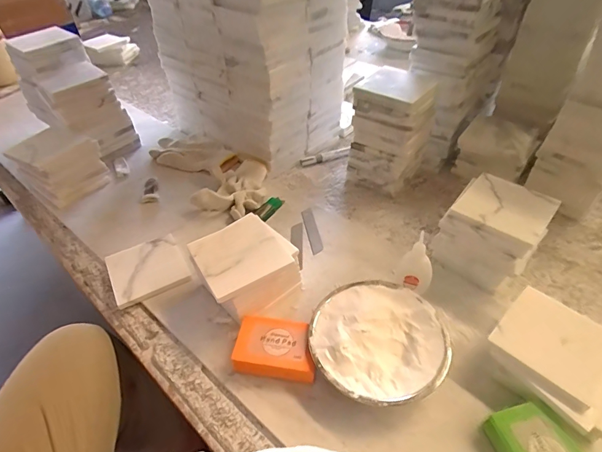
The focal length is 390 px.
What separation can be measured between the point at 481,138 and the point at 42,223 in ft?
2.53

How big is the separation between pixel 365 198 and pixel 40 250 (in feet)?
5.82

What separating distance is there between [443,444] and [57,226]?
0.67 meters

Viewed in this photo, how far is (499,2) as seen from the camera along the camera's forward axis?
606mm

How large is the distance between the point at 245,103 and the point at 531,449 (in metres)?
0.62

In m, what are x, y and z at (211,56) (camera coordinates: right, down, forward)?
(-0.152, -0.288, 0.669)

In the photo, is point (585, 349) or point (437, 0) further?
point (437, 0)

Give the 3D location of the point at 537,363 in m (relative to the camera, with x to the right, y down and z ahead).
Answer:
(0.240, 0.139, 0.397)

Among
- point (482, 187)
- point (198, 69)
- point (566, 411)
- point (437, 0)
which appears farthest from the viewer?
point (198, 69)

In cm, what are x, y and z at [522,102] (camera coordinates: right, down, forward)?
(40.7, -22.7, 72.2)

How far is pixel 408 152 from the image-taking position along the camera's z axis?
24.82 inches

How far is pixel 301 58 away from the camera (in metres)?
0.65

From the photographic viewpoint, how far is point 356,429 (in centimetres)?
40.3

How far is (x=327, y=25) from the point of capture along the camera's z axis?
2.168 feet

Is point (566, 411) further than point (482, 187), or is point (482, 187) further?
point (482, 187)

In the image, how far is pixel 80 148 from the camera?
69.2 cm

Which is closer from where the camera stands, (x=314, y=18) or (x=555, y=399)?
(x=555, y=399)

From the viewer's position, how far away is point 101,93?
2.354ft

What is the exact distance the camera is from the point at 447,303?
515 millimetres

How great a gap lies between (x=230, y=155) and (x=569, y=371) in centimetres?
61.8

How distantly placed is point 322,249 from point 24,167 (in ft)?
1.72

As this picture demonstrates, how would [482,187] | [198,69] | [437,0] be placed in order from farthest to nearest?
1. [198,69]
2. [437,0]
3. [482,187]

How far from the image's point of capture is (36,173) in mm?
653
